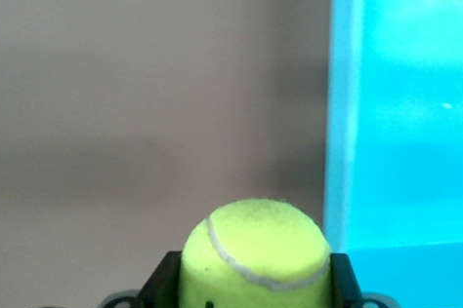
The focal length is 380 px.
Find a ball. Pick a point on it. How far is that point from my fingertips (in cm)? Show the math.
Where the fingertips would meet: at (259, 271), depth ≈ 16.4 cm
Ball: at (257, 279), depth ≈ 12.6 cm
Forward = object depth - fingertip depth = 12.6 - 16.4 = -3.8 cm
Right of the fingertips ≈ 0.2 cm
Down from the fingertips ≈ -1.1 cm
Distance = √(forward² + right² + down²) = √((-3.8)² + 0.2² + (-1.1)²) = 4.0 cm
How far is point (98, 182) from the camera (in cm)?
33.7
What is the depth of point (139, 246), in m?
0.361
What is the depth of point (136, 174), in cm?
33.9
